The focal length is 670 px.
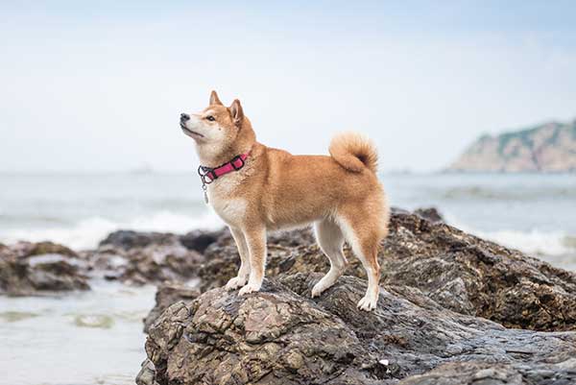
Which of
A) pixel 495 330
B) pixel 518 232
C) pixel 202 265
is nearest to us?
pixel 495 330

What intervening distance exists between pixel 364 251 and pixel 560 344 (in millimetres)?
1710

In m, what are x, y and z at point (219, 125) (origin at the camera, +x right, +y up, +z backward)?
(-0.58, 0.57, -5.71)

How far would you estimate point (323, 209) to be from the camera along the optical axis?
5.89 m

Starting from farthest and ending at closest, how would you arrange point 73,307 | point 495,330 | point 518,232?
1. point 518,232
2. point 73,307
3. point 495,330

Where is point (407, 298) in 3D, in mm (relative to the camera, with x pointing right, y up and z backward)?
(1167, -1031, -6559)

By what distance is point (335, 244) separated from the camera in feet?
20.7

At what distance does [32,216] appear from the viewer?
1406 inches

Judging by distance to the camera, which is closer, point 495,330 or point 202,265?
point 495,330

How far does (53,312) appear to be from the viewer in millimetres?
12039

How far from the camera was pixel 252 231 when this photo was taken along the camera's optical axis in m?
5.71

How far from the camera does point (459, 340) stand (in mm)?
5473

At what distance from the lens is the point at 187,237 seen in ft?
66.7

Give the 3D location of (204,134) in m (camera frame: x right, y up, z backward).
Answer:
(-0.71, 0.49, -5.68)

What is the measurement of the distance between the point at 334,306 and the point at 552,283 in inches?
124

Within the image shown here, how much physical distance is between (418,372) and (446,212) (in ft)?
118

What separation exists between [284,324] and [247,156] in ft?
5.03

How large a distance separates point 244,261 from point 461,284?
259cm

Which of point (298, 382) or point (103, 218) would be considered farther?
point (103, 218)

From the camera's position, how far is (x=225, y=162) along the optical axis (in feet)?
19.2

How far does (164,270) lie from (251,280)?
11500mm

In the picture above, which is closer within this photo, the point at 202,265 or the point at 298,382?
the point at 298,382

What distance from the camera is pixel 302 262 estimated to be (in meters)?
8.36
